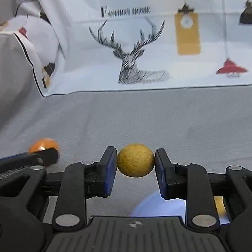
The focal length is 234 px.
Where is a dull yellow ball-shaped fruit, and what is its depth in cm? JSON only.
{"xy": [135, 160], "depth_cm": 13.2}
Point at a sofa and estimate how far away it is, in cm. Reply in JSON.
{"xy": [232, 126], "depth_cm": 38.2}
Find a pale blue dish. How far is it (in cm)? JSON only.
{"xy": [158, 204], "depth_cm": 26.0}
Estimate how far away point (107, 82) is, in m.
0.562
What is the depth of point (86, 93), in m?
0.522
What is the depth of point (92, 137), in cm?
40.0
